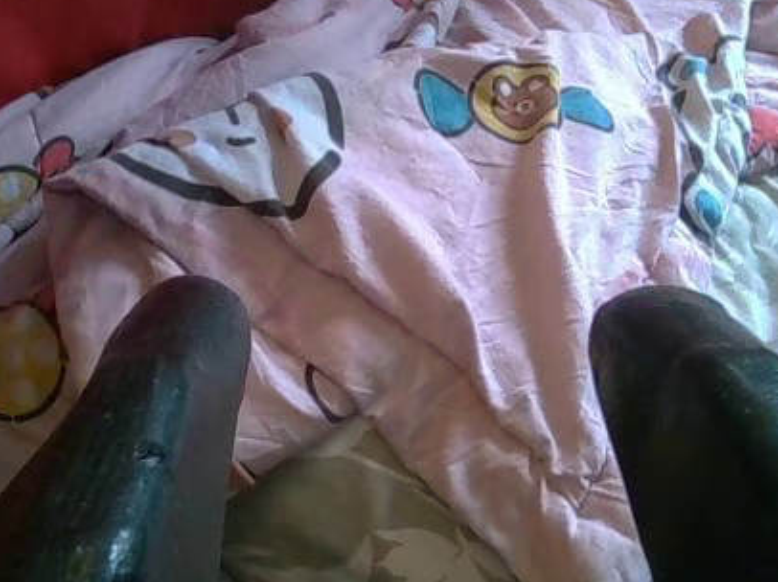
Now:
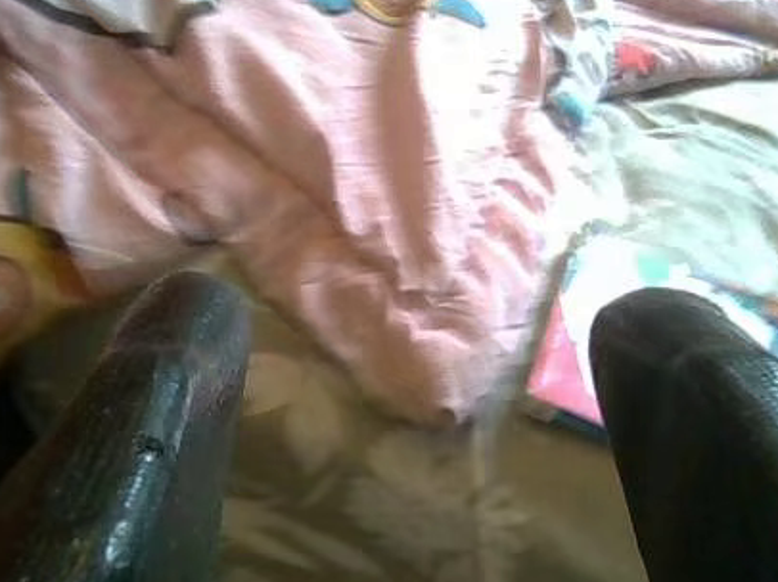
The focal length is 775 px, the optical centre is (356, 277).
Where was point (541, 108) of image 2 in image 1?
[679, 216]
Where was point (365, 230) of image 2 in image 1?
[511, 403]
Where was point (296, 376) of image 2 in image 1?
[447, 555]
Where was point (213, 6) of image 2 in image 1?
[339, 157]
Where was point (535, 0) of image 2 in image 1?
[661, 74]
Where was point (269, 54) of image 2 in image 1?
[398, 207]
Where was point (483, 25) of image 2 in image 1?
[612, 127]
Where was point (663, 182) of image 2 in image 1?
out of view
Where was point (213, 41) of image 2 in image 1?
[343, 201]
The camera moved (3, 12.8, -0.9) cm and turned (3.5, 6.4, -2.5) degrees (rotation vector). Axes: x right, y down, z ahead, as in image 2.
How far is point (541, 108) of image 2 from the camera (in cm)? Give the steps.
In image 1: (679, 216)
Lens distortion: small
Corrected for the turn = (679, 216) rotated by (-3.5, -6.4, 2.5) degrees = (582, 277)
Shift in y = 277 - 108 = 169 px
Pixels from centre = 277 - 277 = 0 px
Depth = (focal length * move down - pixels from centre * move ahead) / shift = (775 * 12.8 - 0 * (-0.9)) / 169 = (9920 - 0) / 169 = 9920 / 169 = 58.7 cm
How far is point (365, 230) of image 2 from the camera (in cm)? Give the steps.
In image 1: (511, 403)
Lens distortion: small
Corrected for the turn = (511, 403) rotated by (-3.5, -6.4, 2.5) degrees = (417, 455)
Shift in y = 455 - 230 = 225 px
Pixels from centre = 455 - 277 = 178 px
Depth = (focal length * move down - pixels from centre * move ahead) / shift = (775 * 12.8 - 178 * (-0.9)) / 225 = (9920 - (-160.2)) / 225 = 10080.2 / 225 = 44.8 cm
